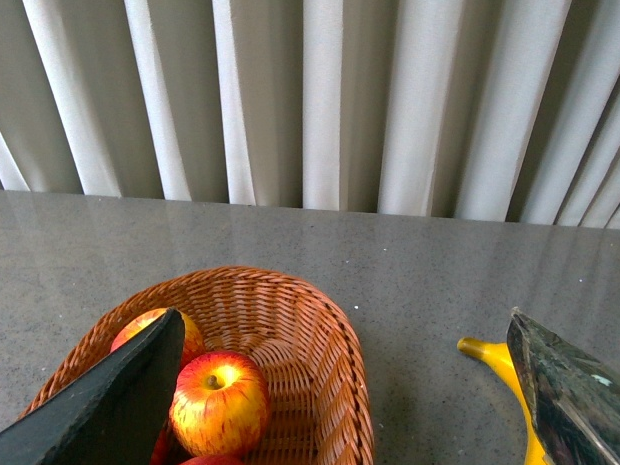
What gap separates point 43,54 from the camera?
1.890ft

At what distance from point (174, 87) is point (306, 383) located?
46.8cm

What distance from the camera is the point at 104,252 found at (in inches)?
22.37

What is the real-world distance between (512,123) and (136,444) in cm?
62.2

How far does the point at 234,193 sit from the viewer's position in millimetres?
687

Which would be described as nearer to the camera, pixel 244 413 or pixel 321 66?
pixel 244 413

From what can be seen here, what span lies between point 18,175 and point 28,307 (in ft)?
1.213

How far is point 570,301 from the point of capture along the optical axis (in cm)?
49.0

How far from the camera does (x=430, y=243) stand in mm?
602

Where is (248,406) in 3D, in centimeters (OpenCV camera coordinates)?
(-4.1, 11.6, 26.3)

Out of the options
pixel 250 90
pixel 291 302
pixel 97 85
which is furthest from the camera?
pixel 97 85

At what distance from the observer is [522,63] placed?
0.529 meters

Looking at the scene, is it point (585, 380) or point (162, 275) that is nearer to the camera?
point (585, 380)

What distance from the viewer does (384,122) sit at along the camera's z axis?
2.055 feet

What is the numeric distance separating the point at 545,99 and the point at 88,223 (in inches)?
28.42

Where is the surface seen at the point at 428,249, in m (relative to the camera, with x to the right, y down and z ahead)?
(0.174, 0.025, 0.588)

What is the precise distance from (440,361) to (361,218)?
30.8 centimetres

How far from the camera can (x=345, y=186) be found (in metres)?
0.651

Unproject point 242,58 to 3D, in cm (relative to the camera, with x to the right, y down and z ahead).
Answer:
(-9.2, -23.6, 54.1)

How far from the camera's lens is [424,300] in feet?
1.591

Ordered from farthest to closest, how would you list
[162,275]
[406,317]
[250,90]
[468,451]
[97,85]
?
[97,85]
[250,90]
[162,275]
[406,317]
[468,451]

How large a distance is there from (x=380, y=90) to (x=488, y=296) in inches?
13.01

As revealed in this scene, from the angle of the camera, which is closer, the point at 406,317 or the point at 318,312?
the point at 318,312
